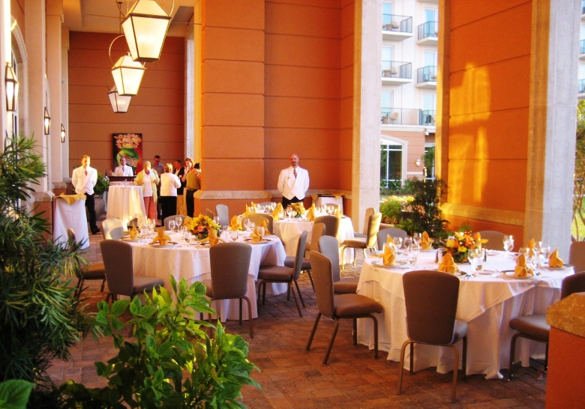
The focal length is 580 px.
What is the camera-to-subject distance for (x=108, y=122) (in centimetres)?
1881

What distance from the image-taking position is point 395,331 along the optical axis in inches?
185

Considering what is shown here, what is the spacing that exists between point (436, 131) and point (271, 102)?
11.3ft

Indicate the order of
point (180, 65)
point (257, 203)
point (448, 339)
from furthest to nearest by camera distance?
point (180, 65), point (257, 203), point (448, 339)

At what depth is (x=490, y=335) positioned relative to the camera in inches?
173

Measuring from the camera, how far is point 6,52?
591 cm

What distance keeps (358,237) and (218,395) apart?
709cm

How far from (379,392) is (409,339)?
0.44m

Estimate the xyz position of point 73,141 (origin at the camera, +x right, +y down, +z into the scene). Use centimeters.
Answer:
(-704, -201, 1855)

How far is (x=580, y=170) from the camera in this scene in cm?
818

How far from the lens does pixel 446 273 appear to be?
393cm

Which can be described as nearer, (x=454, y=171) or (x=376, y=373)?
(x=376, y=373)

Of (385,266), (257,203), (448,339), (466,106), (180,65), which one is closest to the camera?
(448,339)

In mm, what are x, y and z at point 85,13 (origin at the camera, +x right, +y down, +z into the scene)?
(-5484, -5066, 15336)

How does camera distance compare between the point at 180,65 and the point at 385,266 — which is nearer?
the point at 385,266

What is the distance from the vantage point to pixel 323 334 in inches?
217

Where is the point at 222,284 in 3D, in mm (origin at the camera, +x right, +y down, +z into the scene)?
(-649, 739, 5348)

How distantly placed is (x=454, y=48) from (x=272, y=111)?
3.73 m

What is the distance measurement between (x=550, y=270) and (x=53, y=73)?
12786 mm

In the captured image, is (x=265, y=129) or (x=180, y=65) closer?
(x=265, y=129)

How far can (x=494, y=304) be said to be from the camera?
171 inches

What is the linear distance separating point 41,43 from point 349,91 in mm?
5724

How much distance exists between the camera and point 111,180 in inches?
594
